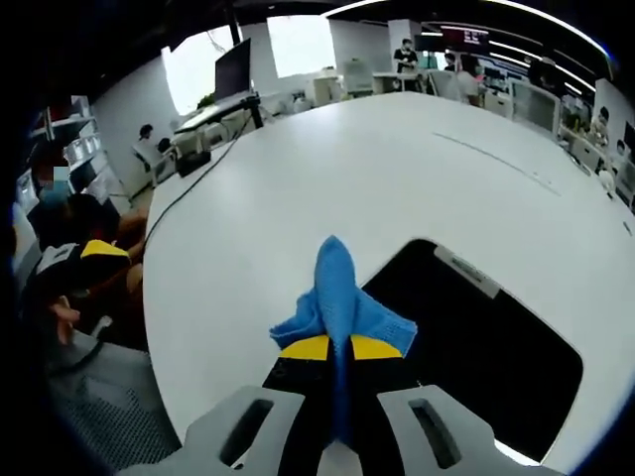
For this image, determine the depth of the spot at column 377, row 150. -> 31.8 centimeters.
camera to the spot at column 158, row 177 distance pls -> 163.4 centimeters.
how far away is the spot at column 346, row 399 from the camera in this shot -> 7.8 centimeters.
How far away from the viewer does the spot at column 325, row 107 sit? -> 63.0 centimeters.
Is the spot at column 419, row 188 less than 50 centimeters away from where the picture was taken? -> Yep.
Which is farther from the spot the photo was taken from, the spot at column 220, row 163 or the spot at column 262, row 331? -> The spot at column 220, row 163.
